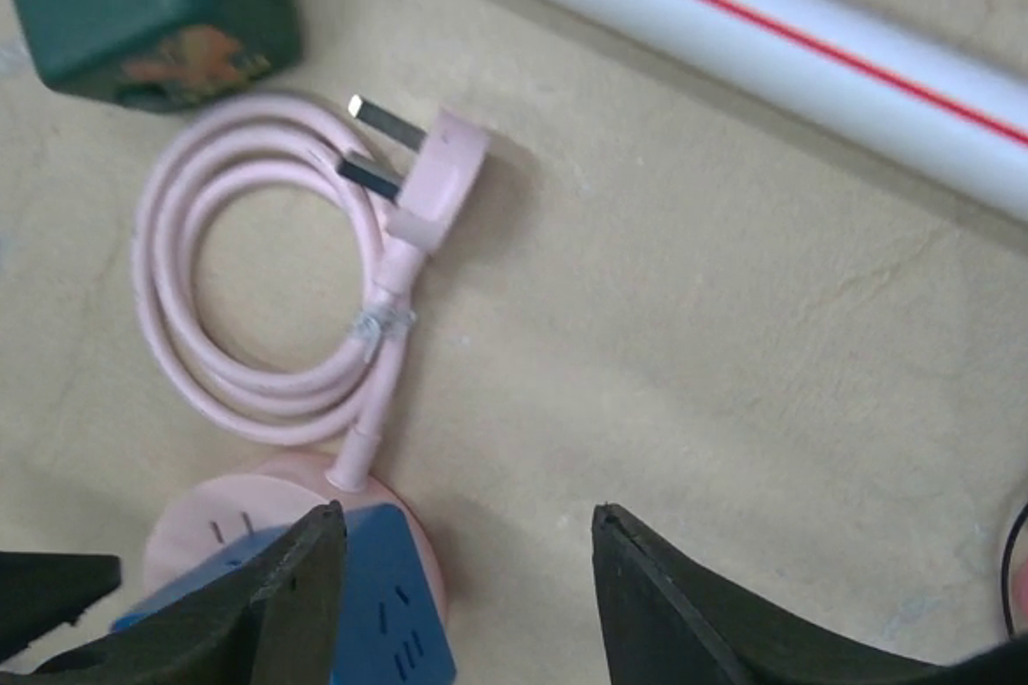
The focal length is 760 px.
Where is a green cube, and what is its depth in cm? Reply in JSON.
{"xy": [158, 21], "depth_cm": 18.5}
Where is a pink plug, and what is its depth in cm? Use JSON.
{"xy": [445, 176], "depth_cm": 19.4}
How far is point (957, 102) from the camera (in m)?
0.165
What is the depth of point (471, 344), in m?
0.236
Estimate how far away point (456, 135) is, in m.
0.196
